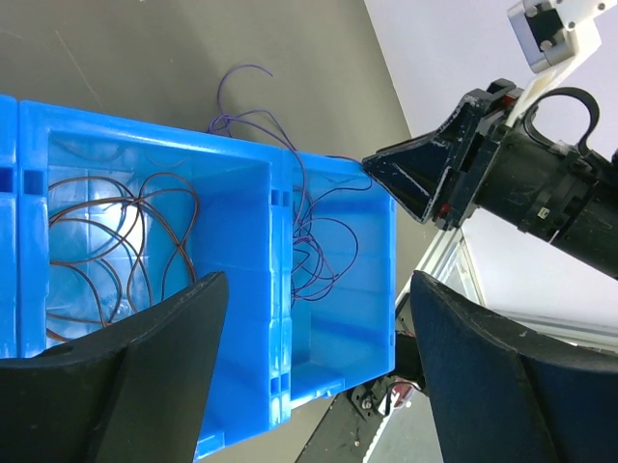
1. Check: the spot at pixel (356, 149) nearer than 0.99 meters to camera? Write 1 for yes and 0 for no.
1
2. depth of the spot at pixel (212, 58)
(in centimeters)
35.5 centimeters.
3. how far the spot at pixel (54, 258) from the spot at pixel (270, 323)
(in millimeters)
160 millimeters.
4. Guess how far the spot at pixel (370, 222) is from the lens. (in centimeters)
39.0 centimeters.
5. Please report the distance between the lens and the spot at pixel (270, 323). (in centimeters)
26.7 centimeters.
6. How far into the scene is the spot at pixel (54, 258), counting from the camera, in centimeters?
26.4 centimeters.
